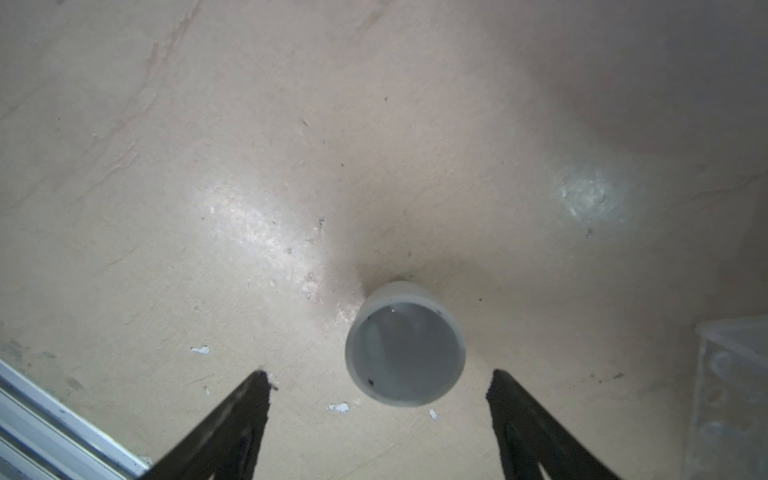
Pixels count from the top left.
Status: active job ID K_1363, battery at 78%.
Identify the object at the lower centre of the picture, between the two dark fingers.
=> It is a small, round, pale cup-like container with an open top.
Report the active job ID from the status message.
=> The active job ID is K_1363.
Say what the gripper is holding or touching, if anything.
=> Nothing.
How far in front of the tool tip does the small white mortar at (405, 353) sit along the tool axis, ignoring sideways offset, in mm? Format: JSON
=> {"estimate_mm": 25}
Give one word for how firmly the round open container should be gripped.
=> Gently
